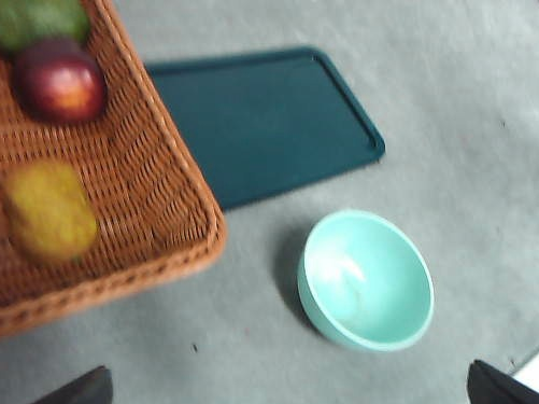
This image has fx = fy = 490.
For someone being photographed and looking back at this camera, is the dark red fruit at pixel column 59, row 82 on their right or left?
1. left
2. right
2
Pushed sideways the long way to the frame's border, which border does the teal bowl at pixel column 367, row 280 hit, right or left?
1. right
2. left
2
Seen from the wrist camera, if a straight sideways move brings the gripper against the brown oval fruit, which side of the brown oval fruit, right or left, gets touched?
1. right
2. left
1
